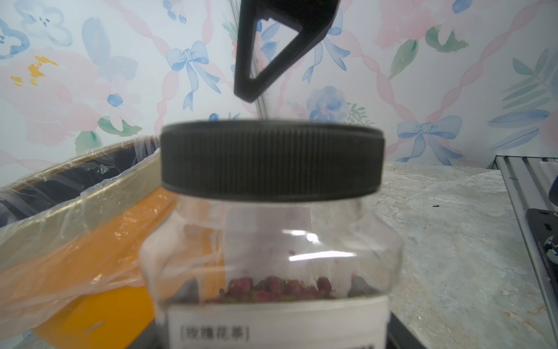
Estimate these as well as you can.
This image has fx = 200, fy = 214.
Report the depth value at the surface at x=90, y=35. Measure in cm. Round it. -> ~43 centimetres
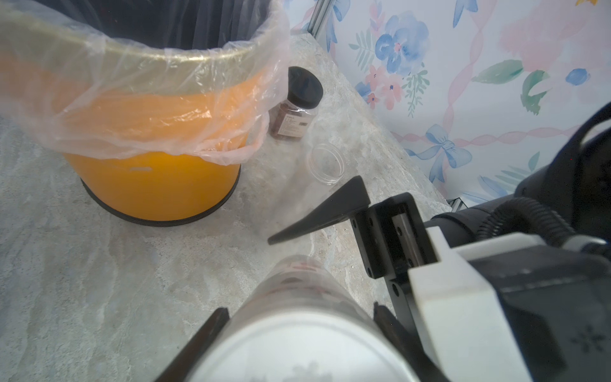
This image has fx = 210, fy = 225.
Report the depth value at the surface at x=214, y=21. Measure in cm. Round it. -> ~27 centimetres
